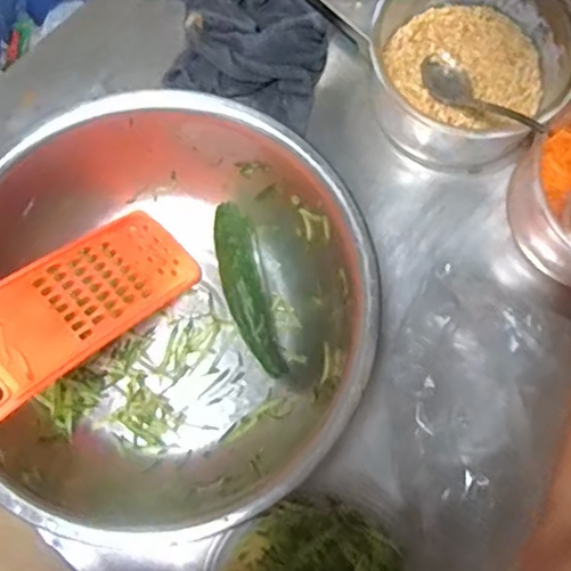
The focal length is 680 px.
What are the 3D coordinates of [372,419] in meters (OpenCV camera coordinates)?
(0.077, 0.120, 0.613)

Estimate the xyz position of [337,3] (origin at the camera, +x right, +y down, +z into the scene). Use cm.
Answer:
(5.3, -28.5, 68.8)

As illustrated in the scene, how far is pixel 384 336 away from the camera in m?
0.626

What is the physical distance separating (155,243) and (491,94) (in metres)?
0.347

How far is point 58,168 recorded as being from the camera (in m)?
0.565

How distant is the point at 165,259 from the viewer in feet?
2.002

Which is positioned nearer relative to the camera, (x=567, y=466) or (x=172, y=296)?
(x=567, y=466)

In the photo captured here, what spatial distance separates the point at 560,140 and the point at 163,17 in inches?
15.78

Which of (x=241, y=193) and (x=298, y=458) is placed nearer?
(x=298, y=458)

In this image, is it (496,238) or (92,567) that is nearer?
(92,567)

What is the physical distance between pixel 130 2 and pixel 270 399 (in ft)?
1.402

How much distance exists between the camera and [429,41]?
668mm

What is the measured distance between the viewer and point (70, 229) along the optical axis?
0.611 meters

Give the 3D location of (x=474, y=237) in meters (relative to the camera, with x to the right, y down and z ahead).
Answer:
(0.179, -0.045, 0.650)

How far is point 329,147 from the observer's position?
68.0 centimetres

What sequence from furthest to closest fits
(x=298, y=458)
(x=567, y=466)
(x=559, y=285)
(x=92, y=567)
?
(x=559, y=285) > (x=92, y=567) > (x=298, y=458) > (x=567, y=466)

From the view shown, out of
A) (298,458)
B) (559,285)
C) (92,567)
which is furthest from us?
(559,285)

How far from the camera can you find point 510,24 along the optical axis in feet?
2.126

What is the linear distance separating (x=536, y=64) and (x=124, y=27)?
0.404 metres

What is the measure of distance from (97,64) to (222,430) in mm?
380

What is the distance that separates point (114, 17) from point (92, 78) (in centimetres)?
7.5

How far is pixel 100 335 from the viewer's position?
1.773 feet

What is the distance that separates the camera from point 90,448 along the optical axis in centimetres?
58.6
